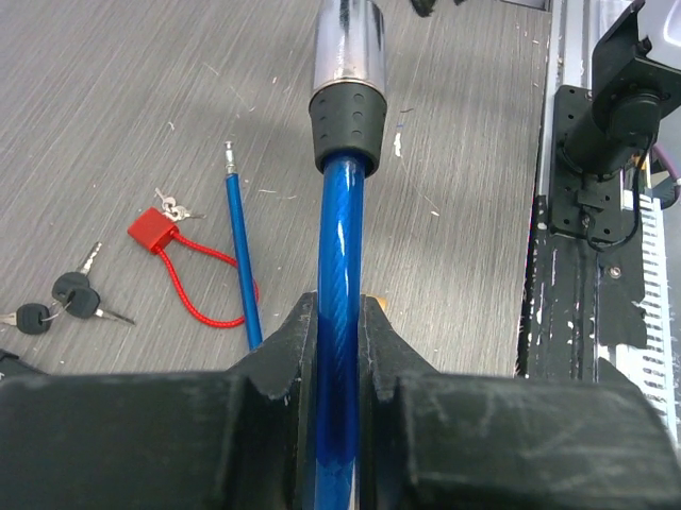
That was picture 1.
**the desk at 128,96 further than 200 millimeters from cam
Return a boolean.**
true

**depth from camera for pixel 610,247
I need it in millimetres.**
381 millimeters

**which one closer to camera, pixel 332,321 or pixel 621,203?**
pixel 332,321

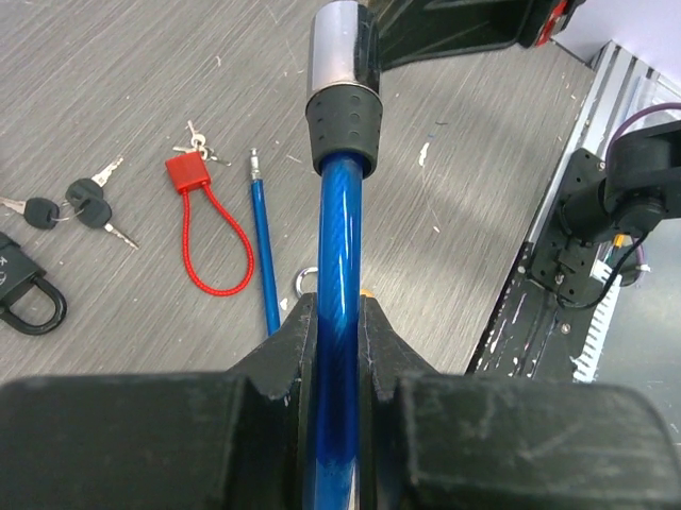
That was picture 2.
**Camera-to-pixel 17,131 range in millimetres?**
379 millimeters

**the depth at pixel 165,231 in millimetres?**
388 millimeters

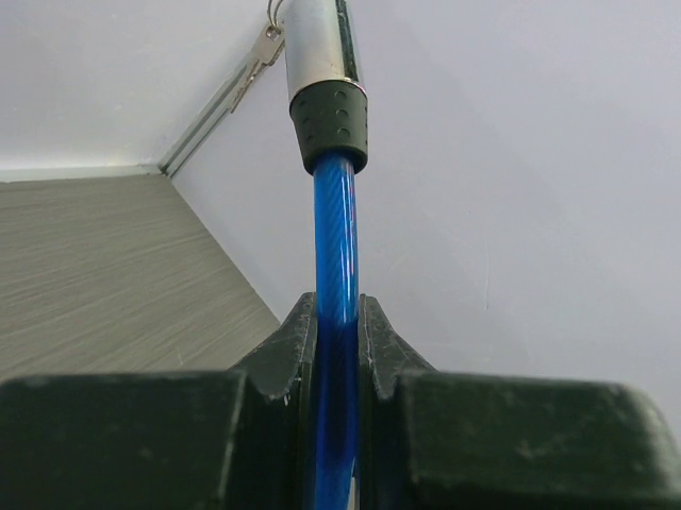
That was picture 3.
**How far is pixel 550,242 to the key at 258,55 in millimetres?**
586 millimeters

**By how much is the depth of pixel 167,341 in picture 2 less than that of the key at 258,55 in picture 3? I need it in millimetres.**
360 millimeters

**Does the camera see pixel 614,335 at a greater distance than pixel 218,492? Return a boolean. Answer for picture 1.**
true

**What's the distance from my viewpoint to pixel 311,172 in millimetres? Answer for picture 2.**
438 millimeters

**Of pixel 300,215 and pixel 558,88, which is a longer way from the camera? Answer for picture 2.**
pixel 558,88

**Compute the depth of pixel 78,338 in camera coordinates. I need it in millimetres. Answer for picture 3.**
480 millimeters

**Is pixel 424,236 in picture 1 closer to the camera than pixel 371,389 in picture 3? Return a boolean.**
false

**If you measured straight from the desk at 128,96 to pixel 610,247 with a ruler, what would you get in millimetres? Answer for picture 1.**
525 millimeters

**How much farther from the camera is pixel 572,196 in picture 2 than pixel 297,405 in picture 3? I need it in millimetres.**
403 millimeters

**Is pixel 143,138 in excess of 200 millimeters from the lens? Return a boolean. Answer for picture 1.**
true

